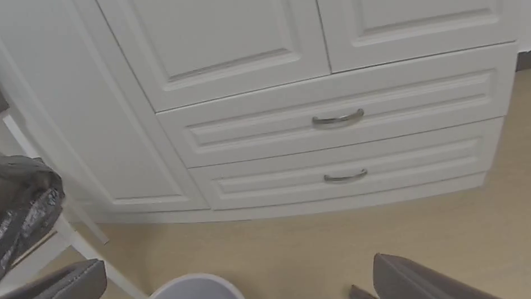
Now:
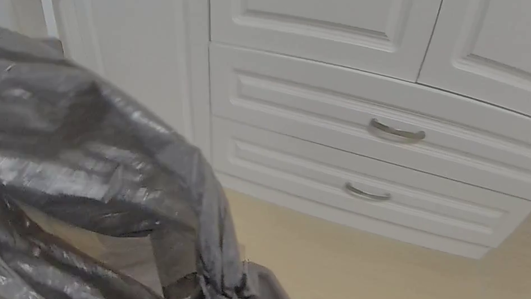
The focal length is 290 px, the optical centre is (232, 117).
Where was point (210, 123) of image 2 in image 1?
[189, 175]
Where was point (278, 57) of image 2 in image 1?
[212, 103]
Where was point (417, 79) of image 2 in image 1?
[331, 70]
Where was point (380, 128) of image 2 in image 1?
[323, 122]
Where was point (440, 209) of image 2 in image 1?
[416, 162]
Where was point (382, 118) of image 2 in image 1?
[320, 114]
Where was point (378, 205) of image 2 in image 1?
[361, 182]
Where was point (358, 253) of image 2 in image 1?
[365, 229]
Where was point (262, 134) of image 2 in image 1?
[234, 167]
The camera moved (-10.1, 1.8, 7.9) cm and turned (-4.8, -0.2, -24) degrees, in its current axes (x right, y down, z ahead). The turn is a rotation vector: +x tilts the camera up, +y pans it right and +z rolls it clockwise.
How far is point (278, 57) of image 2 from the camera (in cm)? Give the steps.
Match in image 1: (212, 103)
Lens distortion: small
With the camera's turn undone = (212, 103) rotated by (4.8, 0.2, 24) degrees = (225, 72)
Parallax in x = 225 - 278 = -53 px
Pixels from centre = 225 - 232 = -7 px
Depth = (focal length * move right - pixels from centre * move ahead) / parallax = (290 * (-10.1) - (-7) * 7.9) / (-53) = (-2929 - (-55.3)) / (-53) = -2873.7 / (-53) = 54.2 cm
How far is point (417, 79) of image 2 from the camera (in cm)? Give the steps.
Match in image 1: (331, 70)
Lens distortion: too large to triangulate
Depth ~ 45.3 cm
